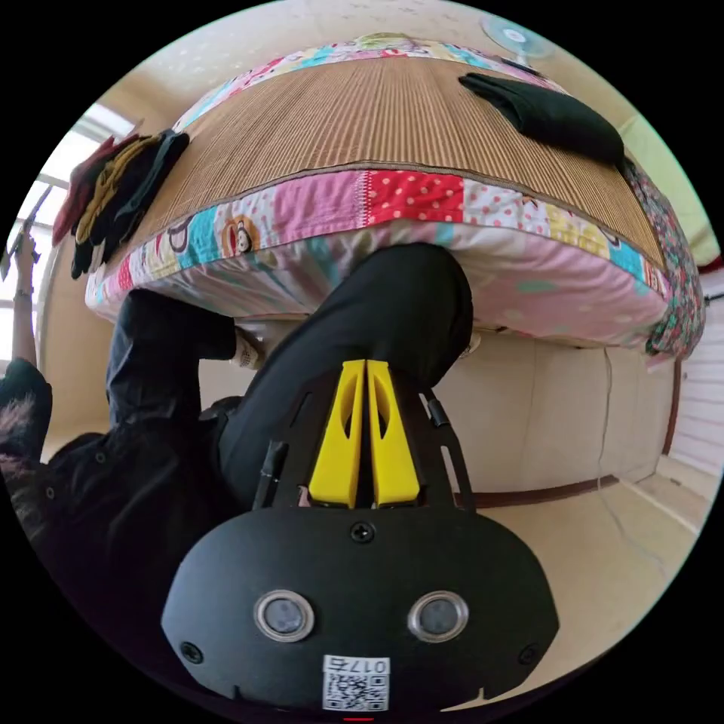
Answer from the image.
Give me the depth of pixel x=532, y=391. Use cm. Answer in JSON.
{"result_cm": 72.5}
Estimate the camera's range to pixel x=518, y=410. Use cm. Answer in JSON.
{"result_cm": 74.9}
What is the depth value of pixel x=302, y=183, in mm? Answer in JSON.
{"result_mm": 200}
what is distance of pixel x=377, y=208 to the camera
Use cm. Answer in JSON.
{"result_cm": 20.1}
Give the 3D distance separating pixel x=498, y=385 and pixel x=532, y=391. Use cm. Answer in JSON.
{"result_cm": 17.9}
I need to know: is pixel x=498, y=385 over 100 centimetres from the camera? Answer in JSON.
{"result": false}
